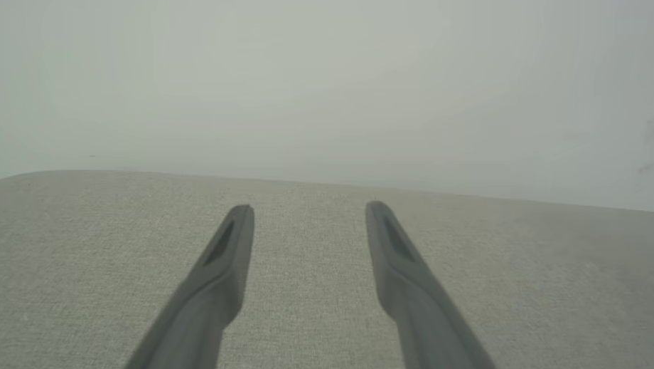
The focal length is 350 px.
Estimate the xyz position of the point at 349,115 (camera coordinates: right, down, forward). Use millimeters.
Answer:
(41, -123, 616)

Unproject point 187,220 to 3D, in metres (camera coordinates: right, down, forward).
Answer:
(-0.142, 0.036, 0.356)

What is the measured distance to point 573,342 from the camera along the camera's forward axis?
0.868 feet

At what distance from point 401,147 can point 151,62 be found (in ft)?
1.483

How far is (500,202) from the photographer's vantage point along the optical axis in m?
0.497

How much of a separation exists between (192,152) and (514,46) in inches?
23.36

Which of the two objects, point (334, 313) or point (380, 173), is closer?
point (334, 313)

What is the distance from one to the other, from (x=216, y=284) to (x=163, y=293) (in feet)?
0.720

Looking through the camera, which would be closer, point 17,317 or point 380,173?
point 17,317

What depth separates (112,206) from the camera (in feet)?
1.218

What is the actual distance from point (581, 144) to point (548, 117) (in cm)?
10.7

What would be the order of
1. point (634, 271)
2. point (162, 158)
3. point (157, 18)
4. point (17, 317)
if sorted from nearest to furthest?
point (17, 317) → point (634, 271) → point (157, 18) → point (162, 158)

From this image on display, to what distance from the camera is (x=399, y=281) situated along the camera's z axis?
3.17 inches

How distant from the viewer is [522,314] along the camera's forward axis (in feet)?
0.939

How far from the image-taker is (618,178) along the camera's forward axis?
0.726m

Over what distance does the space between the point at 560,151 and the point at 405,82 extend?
36.2cm

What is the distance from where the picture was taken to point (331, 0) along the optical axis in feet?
1.761

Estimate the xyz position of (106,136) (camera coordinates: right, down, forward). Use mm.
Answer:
(-393, -86, 619)

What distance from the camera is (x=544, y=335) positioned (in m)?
0.269

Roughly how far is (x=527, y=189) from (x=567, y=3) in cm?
35.0

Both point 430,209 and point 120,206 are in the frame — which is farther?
point 430,209

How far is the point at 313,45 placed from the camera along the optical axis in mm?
564

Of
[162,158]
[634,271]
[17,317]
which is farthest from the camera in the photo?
[162,158]
